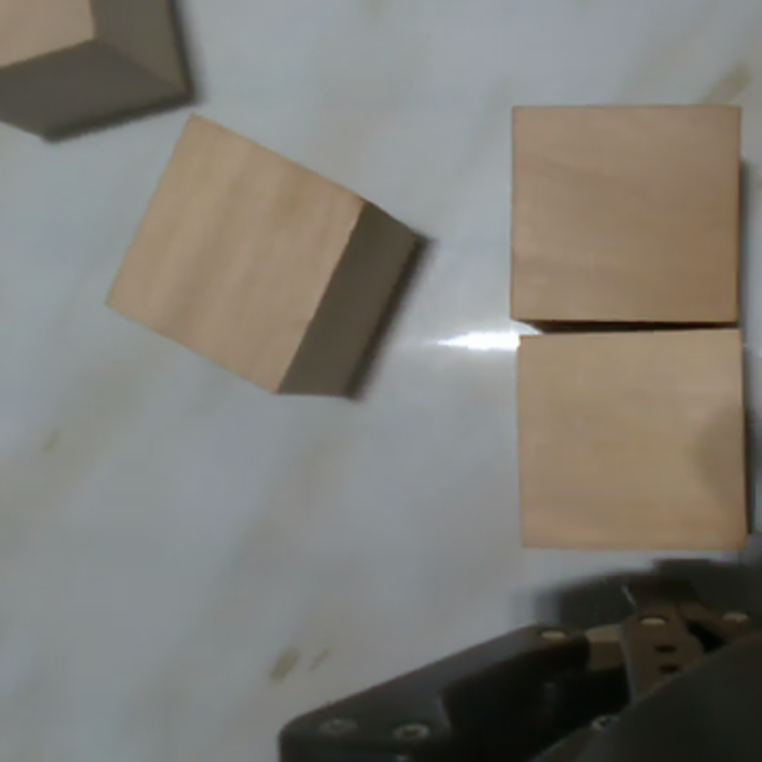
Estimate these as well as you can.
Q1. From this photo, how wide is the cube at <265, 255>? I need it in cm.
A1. Around 6.4 centimeters, I'd say.

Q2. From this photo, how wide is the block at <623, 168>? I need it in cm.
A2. Around 4.9 centimeters, I'd say.

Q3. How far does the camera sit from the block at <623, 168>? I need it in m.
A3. The camera is 0.210 meters from the block at <623, 168>.

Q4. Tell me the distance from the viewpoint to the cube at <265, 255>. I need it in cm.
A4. That's 22.2 centimeters.

